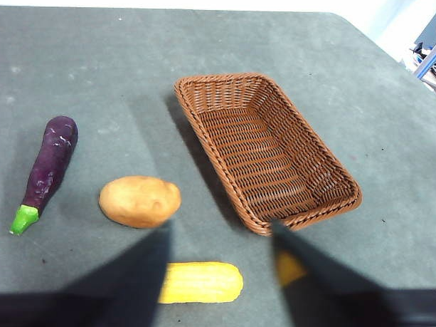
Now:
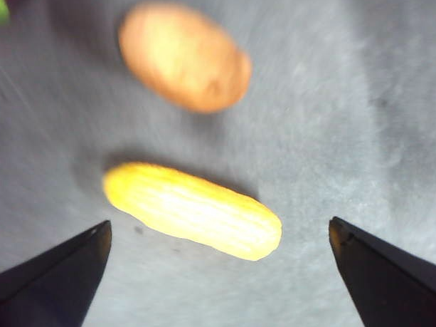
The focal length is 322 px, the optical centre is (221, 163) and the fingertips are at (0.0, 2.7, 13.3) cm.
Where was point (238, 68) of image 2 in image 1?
[168, 189]
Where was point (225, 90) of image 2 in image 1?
[165, 203]
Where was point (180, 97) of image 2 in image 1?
[140, 217]
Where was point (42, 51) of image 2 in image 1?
[59, 229]
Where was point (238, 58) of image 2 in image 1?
[166, 185]
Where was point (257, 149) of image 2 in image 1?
[210, 235]
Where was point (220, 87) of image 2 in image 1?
[161, 203]
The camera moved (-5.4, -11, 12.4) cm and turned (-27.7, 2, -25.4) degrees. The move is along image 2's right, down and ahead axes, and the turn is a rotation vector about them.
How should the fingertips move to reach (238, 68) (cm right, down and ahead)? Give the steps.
Match in image 1: (168, 189)
Lens distortion: small
Without the rotation = (168, 189) rotated by (27.7, -2, 25.4) degrees = (181, -1)
Parallax in y = -1 - 68 = -69 px
Pixels from centre = -1 - 163 = -164 px
Depth = (focal length * move down - pixels from centre * move ahead) / parallax = (322 * (-11) - (-164) * 12.4) / (-69) = (-3542 - (-2033.6)) / (-69) = -1508.4 / (-69) = 21.9 cm
Right of the camera = (x - centre x) * depth / focal length = (238 - 221) * 21.9 / 322 = 1.2 cm
Down from the camera = (y - centre y) * depth / focal length = (68 - 163) * 21.9 / 322 = -6.5 cm
Offset = (right, down, depth) - fingertips = (1.2, -6.5, 21.9) - (0.0, 2.7, 13.3) = (1.2, -9.2, 8.6) cm
Between the fingers? no
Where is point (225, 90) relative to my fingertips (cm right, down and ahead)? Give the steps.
Match in image 1: (165, 203)
Lens distortion: small
Without the rotation = (165, 203) rotated by (27.7, -2, 25.4) degrees = (172, 13)
Parallax in y = 13 - 90 = -77 px
Pixels from centre = 13 - 163 = -150 px
Depth = (focal length * move down - pixels from centre * move ahead) / parallax = (322 * (-11) - (-150) * 12.4) / (-77) = (-3542 - (-1860)) / (-77) = -1682 / (-77) = 21.8 cm
Right of the camera = (x - centre x) * depth / focal length = (225 - 221) * 21.8 / 322 = 0.3 cm
Down from the camera = (y - centre y) * depth / focal length = (90 - 163) * 21.8 / 322 = -4.9 cm
Offset = (right, down, depth) - fingertips = (0.3, -4.9, 21.8) - (0.0, 2.7, 13.3) = (0.3, -7.6, 8.5) cm
Between the fingers? no
